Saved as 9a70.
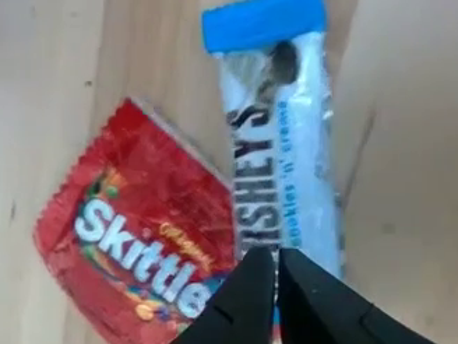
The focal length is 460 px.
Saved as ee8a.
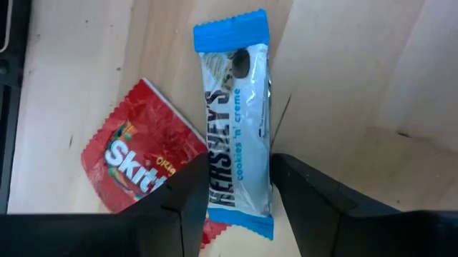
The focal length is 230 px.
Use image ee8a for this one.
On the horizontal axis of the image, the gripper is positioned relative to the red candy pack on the right.
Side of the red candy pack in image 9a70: left.
